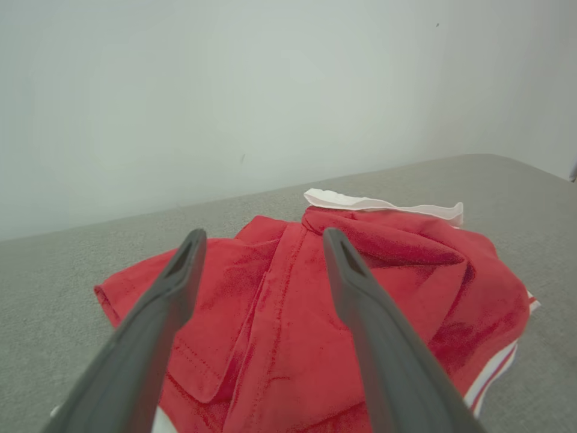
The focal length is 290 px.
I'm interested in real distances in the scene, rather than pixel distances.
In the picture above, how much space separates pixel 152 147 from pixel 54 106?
13.6cm

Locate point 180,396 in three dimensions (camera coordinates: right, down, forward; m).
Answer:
(-0.059, 0.099, 0.149)

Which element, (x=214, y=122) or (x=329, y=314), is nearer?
(x=329, y=314)

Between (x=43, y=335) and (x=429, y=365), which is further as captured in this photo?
(x=43, y=335)

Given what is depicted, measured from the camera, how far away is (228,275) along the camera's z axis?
0.673 ft

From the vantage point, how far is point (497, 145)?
0.814 meters

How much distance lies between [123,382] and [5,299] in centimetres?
24.4

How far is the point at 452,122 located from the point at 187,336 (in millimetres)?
743

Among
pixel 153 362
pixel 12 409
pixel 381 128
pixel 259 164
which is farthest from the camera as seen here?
pixel 381 128

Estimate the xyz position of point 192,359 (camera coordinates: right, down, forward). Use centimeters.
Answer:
(-5.6, 8.5, 16.3)

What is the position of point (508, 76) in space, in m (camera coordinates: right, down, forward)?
(0.504, -0.323, 0.706)

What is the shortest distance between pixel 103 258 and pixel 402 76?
0.595 metres

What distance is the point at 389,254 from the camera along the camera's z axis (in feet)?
0.744

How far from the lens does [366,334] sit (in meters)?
0.075

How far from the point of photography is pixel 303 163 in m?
0.577

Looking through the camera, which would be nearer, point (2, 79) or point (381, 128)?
point (2, 79)

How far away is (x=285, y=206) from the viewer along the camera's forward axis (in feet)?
1.212

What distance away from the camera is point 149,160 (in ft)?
1.472

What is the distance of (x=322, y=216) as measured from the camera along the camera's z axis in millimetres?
260

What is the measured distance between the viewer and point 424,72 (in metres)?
0.600

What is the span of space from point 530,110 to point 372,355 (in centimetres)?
100.0

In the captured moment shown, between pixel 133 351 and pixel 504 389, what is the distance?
22.9cm

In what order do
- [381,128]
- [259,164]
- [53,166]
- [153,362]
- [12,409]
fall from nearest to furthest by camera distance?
1. [153,362]
2. [12,409]
3. [53,166]
4. [259,164]
5. [381,128]
